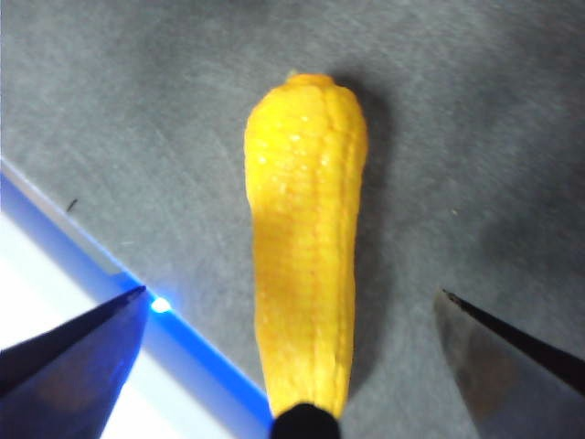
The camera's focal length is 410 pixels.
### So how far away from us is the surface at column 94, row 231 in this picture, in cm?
20.2 cm

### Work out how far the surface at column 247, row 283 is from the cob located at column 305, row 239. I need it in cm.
6.3 cm

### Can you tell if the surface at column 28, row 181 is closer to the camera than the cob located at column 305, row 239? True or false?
False

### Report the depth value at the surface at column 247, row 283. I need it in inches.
7.3 in

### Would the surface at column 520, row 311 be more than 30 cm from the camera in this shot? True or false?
False

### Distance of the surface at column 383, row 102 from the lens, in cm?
16.4 cm

